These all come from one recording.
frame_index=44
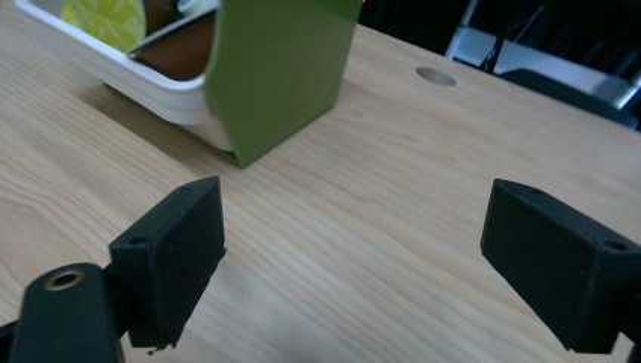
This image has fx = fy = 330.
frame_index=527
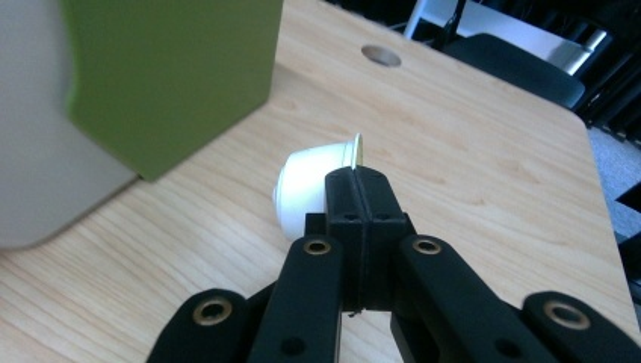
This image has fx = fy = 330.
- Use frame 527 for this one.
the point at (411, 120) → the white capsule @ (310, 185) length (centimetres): 20
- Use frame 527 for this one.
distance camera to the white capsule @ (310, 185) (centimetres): 13
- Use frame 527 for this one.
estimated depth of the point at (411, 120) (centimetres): 30
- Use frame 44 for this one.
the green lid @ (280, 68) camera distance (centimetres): 18
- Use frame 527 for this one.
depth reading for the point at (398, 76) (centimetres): 36
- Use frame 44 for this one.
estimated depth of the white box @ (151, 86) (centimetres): 14
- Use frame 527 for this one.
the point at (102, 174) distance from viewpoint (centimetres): 16
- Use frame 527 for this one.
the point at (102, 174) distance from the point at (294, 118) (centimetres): 14
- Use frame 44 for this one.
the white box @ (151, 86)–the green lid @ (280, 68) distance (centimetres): 7
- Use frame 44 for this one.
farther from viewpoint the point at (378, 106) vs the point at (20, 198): point at (378, 106)
